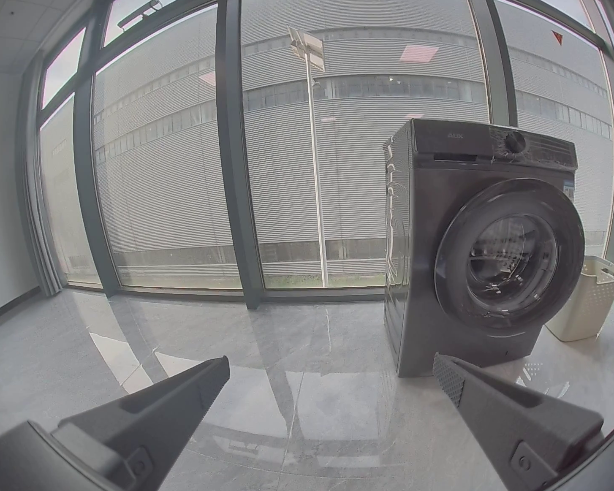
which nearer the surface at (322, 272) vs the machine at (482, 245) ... the machine at (482, 245)
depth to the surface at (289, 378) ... 75.4 cm
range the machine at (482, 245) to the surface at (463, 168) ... 23.8 cm
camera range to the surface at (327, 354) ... 86.0 cm
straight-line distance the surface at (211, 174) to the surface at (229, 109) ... 38.3 cm
